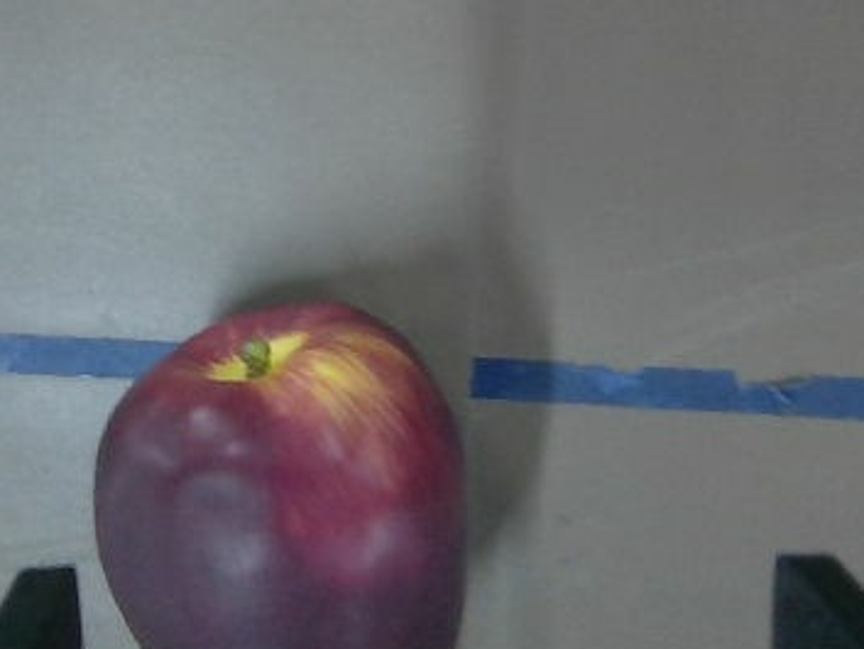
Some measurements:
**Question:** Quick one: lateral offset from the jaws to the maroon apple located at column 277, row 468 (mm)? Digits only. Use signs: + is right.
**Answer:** -23

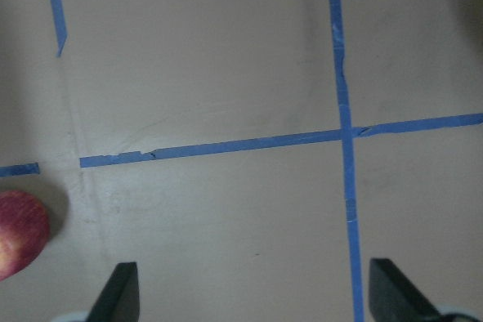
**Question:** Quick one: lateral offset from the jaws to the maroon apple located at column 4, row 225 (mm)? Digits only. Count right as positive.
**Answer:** -192

